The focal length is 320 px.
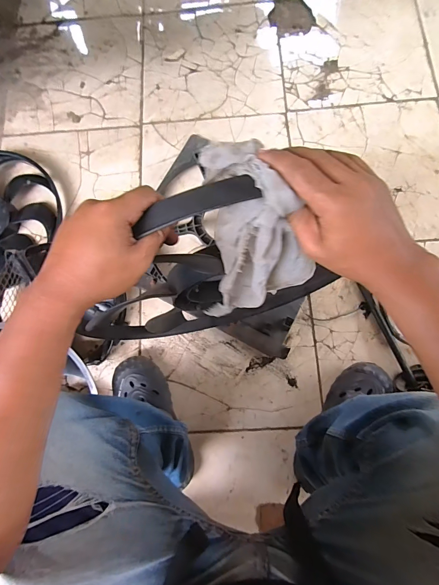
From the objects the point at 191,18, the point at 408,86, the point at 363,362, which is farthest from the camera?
the point at 191,18

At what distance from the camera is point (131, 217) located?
262 millimetres

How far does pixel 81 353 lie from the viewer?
72.1cm

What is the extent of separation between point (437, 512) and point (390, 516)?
1.69 inches

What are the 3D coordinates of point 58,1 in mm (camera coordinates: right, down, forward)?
(-466, -839, 923)

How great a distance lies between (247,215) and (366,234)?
99 millimetres

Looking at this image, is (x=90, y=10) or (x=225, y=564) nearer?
(x=225, y=564)

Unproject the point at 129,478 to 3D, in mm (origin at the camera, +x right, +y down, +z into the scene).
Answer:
(-92, 190, 327)

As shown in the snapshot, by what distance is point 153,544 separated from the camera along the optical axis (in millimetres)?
311

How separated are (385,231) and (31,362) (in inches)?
11.35

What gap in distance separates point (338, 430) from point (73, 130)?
95.8cm

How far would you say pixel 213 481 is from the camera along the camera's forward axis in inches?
26.24

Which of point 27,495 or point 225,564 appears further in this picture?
point 225,564

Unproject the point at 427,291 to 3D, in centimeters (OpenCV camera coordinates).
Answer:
(15.9, -0.1, 24.5)

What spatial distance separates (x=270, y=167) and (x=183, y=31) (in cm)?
92.9

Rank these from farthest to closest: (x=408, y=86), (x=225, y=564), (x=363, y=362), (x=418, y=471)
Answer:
(x=408, y=86) → (x=363, y=362) → (x=225, y=564) → (x=418, y=471)

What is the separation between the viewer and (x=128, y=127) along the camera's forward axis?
87.4cm

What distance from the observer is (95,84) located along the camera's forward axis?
891 mm

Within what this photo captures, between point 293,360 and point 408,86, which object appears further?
point 408,86

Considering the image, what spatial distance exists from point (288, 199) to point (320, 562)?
356 millimetres

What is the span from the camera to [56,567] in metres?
0.269

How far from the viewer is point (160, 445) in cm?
55.7

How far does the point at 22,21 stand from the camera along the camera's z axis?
920 millimetres
